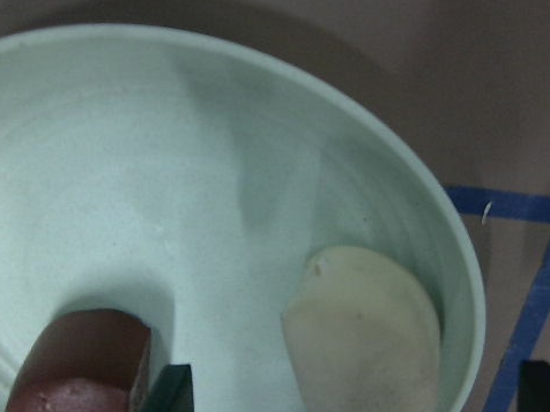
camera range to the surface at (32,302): 19.8 centimetres
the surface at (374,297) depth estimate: 14.7 centimetres
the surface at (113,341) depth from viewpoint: 18.1 centimetres
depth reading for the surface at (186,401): 14.5 centimetres
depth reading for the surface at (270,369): 20.7 centimetres
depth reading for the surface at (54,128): 16.2 centimetres
